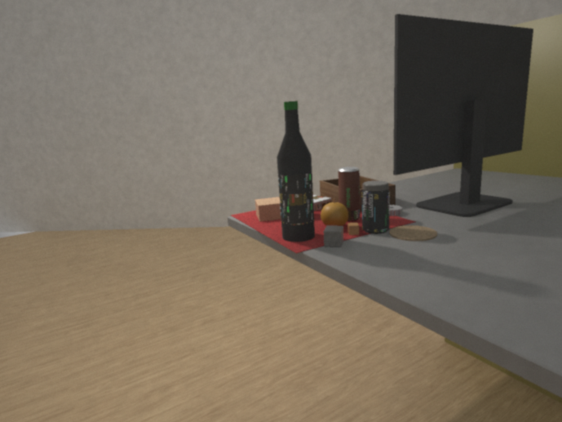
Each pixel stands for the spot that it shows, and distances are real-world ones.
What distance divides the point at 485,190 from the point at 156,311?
1997mm

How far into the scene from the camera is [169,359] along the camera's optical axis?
1.864 meters

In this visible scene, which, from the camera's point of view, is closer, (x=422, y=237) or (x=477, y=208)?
(x=422, y=237)

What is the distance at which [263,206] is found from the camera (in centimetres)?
99.3

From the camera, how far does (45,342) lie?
2095 millimetres

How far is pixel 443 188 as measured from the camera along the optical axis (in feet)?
4.119

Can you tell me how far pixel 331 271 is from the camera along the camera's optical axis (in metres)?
0.687

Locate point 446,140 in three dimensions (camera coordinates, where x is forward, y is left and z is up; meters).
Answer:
(0.936, -0.421, 0.178)

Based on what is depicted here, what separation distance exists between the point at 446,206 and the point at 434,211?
3.4 cm

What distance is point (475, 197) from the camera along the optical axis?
3.291 feet

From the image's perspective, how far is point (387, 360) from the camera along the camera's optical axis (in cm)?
174.3

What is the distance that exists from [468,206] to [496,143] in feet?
0.769

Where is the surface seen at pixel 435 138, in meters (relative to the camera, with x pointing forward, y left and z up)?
(0.913, -0.384, 0.180)

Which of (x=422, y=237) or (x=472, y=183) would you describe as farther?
(x=472, y=183)

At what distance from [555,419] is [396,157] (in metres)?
1.272

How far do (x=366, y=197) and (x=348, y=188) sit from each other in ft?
0.339

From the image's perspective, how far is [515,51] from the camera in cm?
102.3

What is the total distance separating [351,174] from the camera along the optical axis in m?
0.909

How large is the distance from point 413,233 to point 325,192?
0.394 metres

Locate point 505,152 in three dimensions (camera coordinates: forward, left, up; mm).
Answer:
(1087, -662, 173)
